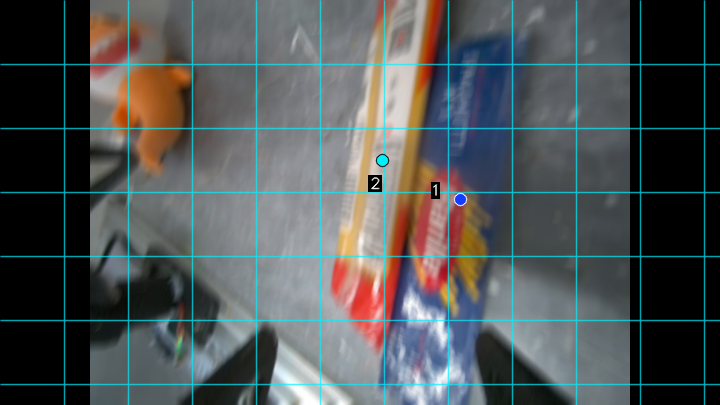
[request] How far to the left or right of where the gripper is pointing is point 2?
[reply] 0.7 centimetres right
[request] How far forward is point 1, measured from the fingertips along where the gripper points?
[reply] 8.7 centimetres
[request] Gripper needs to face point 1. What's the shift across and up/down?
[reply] 6.1 centimetres right, 1.7 centimetres up
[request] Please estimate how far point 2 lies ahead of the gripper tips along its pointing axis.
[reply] 10.8 centimetres
